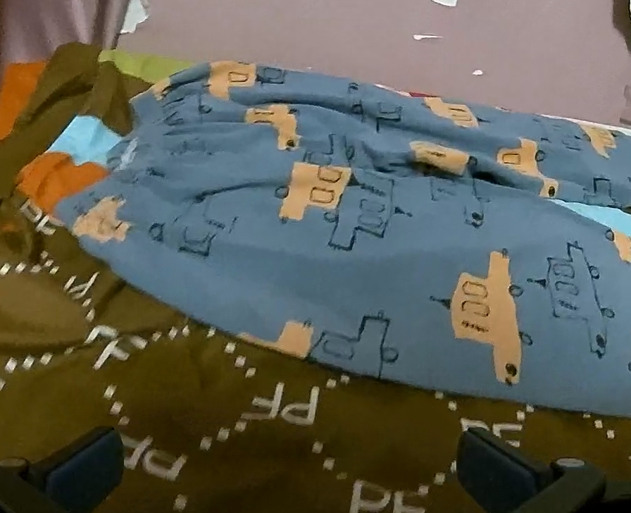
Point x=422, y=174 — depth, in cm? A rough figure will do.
38 centimeters.
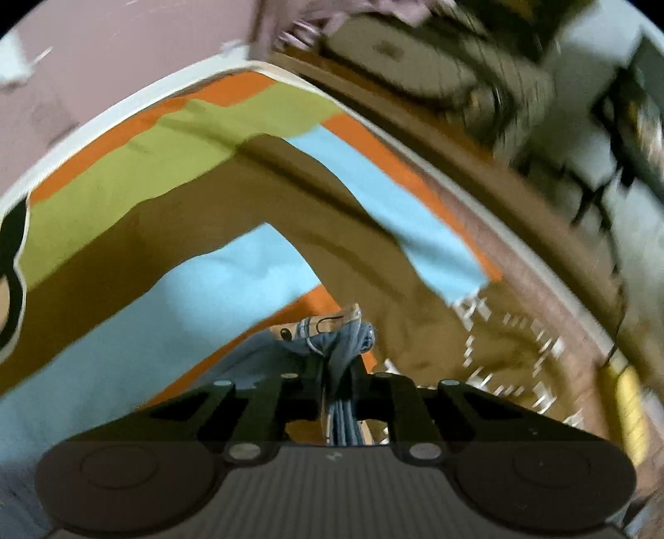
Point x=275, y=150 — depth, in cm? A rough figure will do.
22 centimeters.
